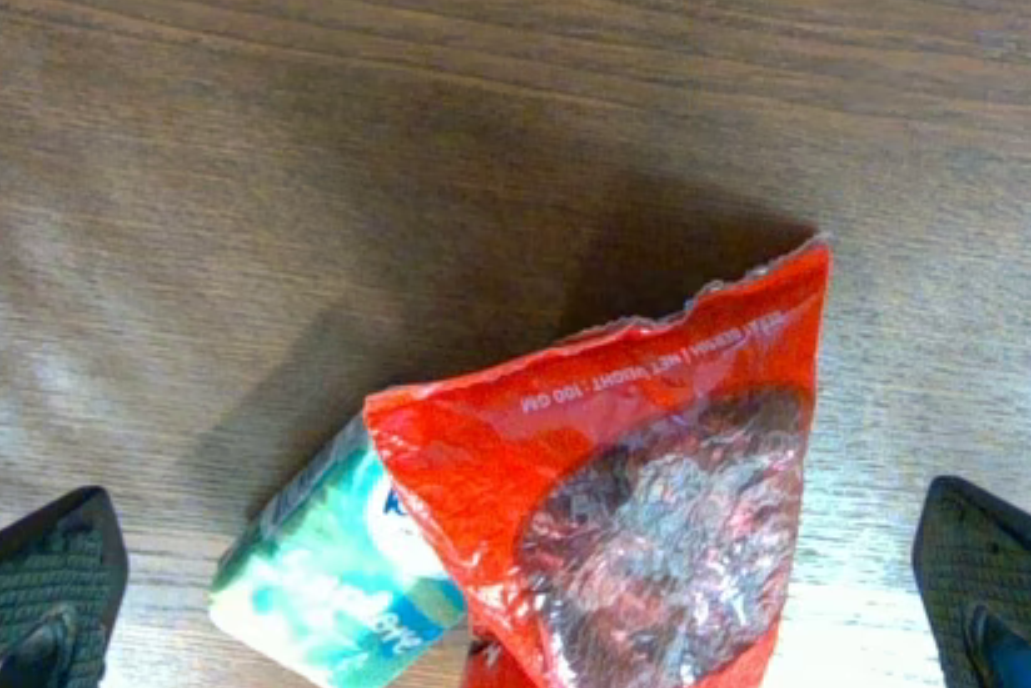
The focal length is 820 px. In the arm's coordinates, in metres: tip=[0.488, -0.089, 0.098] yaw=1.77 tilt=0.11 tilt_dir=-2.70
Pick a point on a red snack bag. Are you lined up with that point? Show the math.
Red snack bag: at (591, 464)
Going straight down, the gripper lands at: (533, 235)
Offset right in the image ≈ 0.013 m
Offset up in the image ≈ -0.030 m
Image right, in the arm's axes = (cos(yaw), sin(yaw)) = (cos(1.77), sin(1.77)) = (-0.198, 0.980)
Image up, in the arm's axes = (-sin(yaw), cos(yaw)) = (-0.980, -0.198)
Move = offset right * image right + offset up * image up = 0.013 * (-0.198, 0.980) + (-0.030) * (-0.980, -0.198) = (0.027, 0.019) m
Target = tip + move = (0.488, -0.089) + (0.027, 0.019) = (0.515, -0.070) m
Distance to move = sqrt(0.027^2 + 0.019^2) = 0.033 m
Lined up (within 0.02 m)? 0.033 >= 0.02, so no
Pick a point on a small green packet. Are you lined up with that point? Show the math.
Small green packet: at (336, 594)
Going straight down, the gripper lands at: (533, 235)
Offset right in the image ≈ -0.047 m
Offset up in the image ≈ -0.085 m
Image right, in the arm's axes = (cos(yaw), sin(yaw)) = (cos(1.77), sin(1.77)) = (-0.198, 0.980)
Image up, in the arm's axes = (-sin(yaw), cos(yaw)) = (-0.980, -0.198)
Move = offset right * image right + offset up * image up = -0.047 * (-0.198, 0.980) + (-0.085) * (-0.980, -0.198) = (0.093, -0.029) m
Target = tip + move = (0.488, -0.089) + (0.093, -0.029) = (0.581, -0.118) m
Distance to move = sqrt(0.093^2 + (-0.029)^2) = 0.097 m
Lined up (within 0.02 m)? 0.097 >= 0.02, so no
